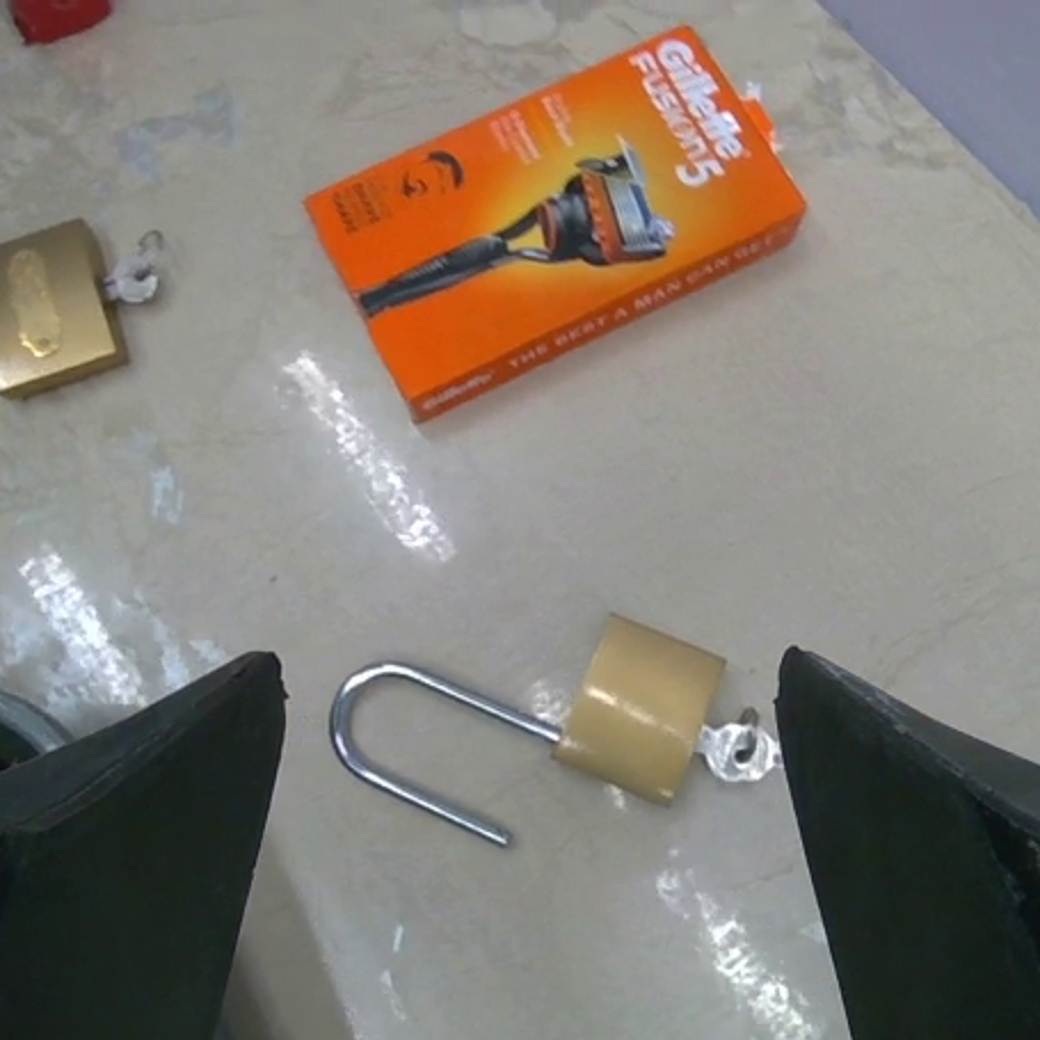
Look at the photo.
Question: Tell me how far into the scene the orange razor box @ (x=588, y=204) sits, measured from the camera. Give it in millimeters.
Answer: 353 millimeters

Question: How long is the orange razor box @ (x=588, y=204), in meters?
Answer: 0.182 meters

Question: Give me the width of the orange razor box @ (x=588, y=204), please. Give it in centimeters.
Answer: 10.2 centimeters

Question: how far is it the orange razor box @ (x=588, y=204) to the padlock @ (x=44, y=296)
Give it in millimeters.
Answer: 221 millimeters

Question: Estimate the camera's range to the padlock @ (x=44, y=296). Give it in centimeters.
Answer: 35.9 centimeters

